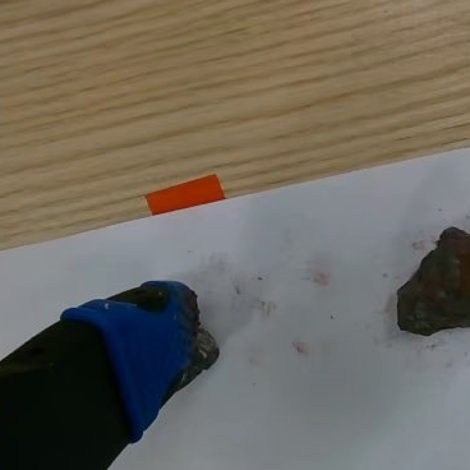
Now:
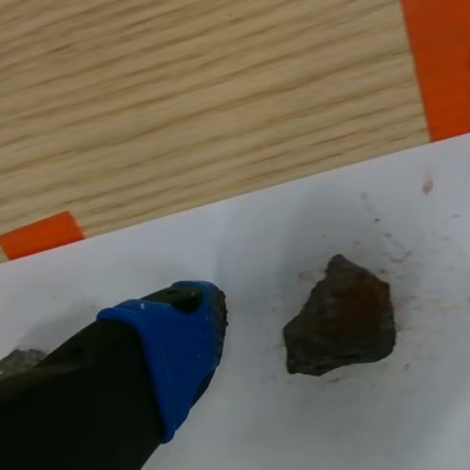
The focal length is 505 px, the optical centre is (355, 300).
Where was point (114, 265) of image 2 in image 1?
[250, 225]
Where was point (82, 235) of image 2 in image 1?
[224, 196]
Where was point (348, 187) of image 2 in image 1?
[468, 167]
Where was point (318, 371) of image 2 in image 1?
[429, 330]
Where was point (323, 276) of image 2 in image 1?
[434, 247]
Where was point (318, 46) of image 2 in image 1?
[458, 43]
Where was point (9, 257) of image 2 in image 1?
[153, 212]
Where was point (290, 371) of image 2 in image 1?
[402, 329]
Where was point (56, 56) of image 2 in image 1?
[230, 37]
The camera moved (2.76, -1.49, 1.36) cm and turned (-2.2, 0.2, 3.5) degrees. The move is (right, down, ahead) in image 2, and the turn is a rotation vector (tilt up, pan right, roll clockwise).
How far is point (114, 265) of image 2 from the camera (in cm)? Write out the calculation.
Same point in image 1: (250, 225)
Lens distortion: small
Without the rotation = (250, 225) rotated by (2.2, -0.2, -3.5) degrees = (242, 212)
Disparity in x = 242 − 114 = 128 px
Pixels from centre = 242 − 355 = -113 px
Depth = (focal length × move right − pixels from centre × move ahead) ÷ disparity = (505 × 2.76 − (-113) × 1.36) ÷ 128 = (1393.8 − (-153.68)) ÷ 128 = 1547.48 ÷ 128 = 12.1 cm
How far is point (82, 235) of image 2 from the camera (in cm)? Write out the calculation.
Same point in image 1: (224, 196)
Lens distortion: small
Without the rotation = (224, 196) rotated by (2.2, -0.2, -3.5) degrees = (214, 184)
Disparity in x = 214 − 82 = 132 px
Pixels from centre = 214 − 355 = -141 px
Depth = (focal length × move right − pixels from centre × move ahead) ÷ disparity = (505 × 2.76 − (-141) × 1.36) ÷ 132 = (1393.8 − (-191.76)) ÷ 132 = 1585.56 ÷ 132 = 12.0 cm
